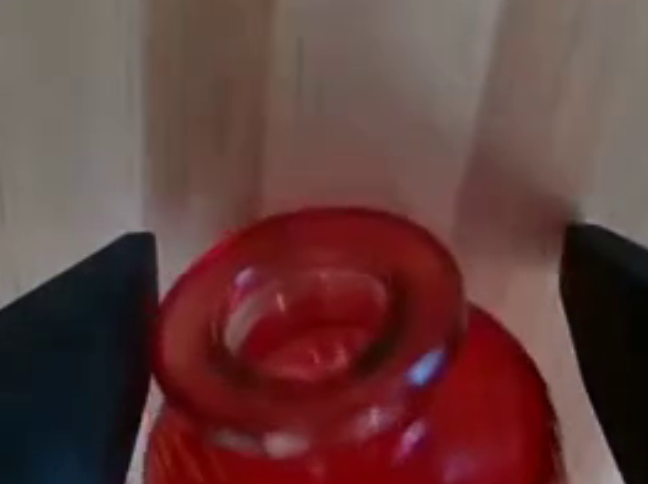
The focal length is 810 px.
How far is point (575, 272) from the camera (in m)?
0.100
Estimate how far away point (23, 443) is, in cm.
6.5
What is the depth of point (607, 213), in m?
0.112
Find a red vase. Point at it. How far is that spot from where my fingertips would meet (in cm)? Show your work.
Where the fingertips would meet: at (362, 263), depth ≈ 10.9 cm
Red vase: at (354, 443), depth ≈ 8.6 cm
Ahead = object depth - fingertip depth = 8.6 - 10.9 = -2.3 cm
Right of the fingertips ≈ -0.3 cm
Down from the fingertips ≈ 1.6 cm
Total distance = √(ahead² + right² + down²) = √((-2.3)² + (-0.3)² + 1.6²) = 2.8 cm
